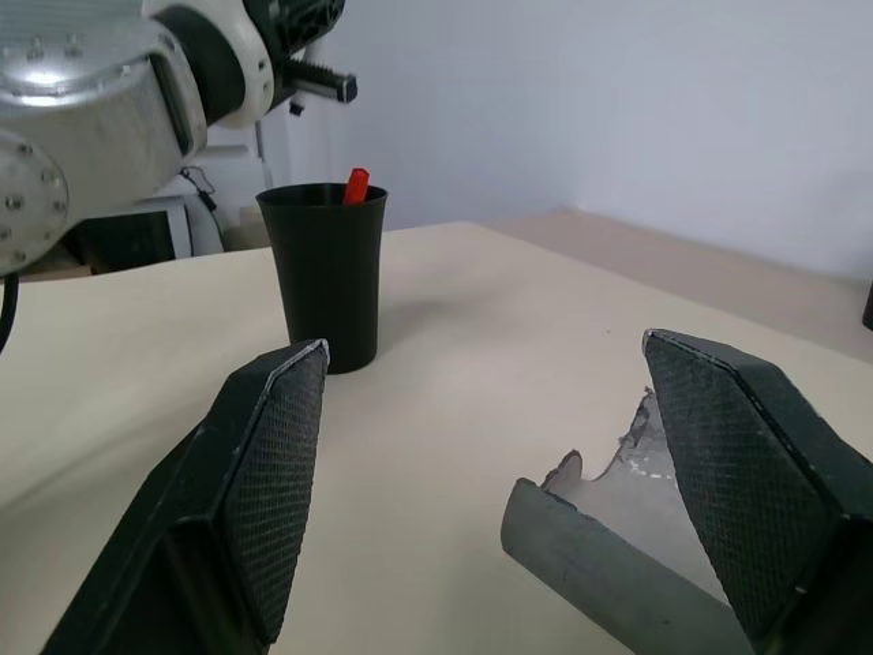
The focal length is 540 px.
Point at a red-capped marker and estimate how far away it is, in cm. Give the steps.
Location: (355, 184)
Opposite edges: (352, 205), (362, 168)
Size in the image = sqrt((362 - 352)^2 + (205 - 168)^2) = 38 px
Physical size ≈ 2.3 cm
Depth = focal length * physical size / size in the image = 540 * 2.3 / 38 = 32.7 cm
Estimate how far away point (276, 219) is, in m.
0.308
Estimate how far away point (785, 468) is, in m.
0.062
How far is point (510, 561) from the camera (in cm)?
22.0
